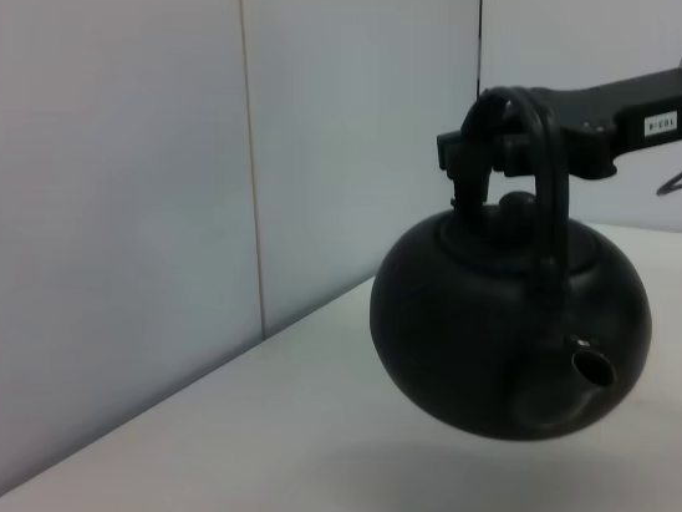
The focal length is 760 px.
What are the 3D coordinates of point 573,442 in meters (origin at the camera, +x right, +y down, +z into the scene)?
(0.135, 0.109, 0.454)

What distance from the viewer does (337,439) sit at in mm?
468

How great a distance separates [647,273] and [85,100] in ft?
1.701

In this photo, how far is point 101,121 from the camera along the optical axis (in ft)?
1.481

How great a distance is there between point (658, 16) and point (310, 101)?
15.19 inches

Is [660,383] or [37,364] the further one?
[660,383]

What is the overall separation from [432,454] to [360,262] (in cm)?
30.7

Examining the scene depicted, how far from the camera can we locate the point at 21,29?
15.71 inches

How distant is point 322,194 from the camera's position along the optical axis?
2.168 feet

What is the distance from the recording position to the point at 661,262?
2.420ft

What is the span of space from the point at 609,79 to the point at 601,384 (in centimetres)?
59.6

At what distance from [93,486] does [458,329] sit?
0.242m

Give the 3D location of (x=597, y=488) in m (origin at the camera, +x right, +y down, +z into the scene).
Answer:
(0.136, 0.124, 0.413)

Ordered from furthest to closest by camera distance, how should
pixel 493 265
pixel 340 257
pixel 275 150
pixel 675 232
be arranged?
pixel 675 232
pixel 340 257
pixel 275 150
pixel 493 265

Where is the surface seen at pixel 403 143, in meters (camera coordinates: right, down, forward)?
(0.063, -0.113, 0.765)

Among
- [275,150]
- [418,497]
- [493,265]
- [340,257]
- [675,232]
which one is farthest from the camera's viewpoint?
[675,232]

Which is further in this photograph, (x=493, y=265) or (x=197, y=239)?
(x=197, y=239)

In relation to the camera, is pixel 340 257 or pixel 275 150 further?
pixel 340 257

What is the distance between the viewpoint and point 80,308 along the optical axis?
463 mm

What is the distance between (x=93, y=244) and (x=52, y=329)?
5.6 centimetres

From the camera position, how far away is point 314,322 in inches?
25.27

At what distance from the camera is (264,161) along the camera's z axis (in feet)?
1.920

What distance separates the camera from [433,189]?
839mm
